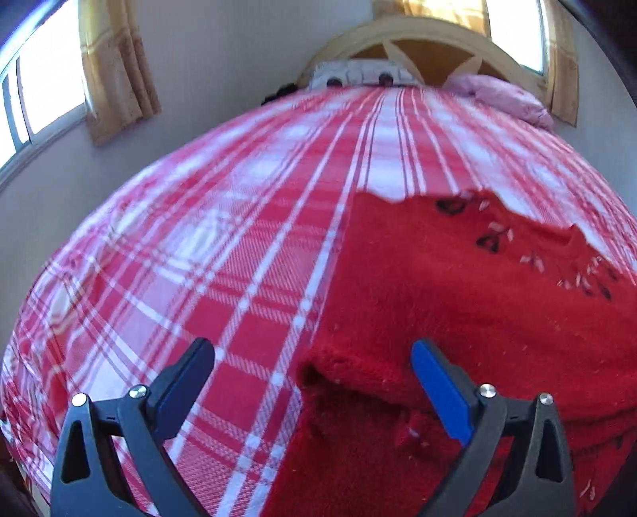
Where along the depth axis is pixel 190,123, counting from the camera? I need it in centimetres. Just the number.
118.1
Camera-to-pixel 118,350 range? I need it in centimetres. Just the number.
14.3
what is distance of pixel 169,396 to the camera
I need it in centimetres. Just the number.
6.6
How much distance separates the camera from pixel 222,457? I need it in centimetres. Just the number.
9.5
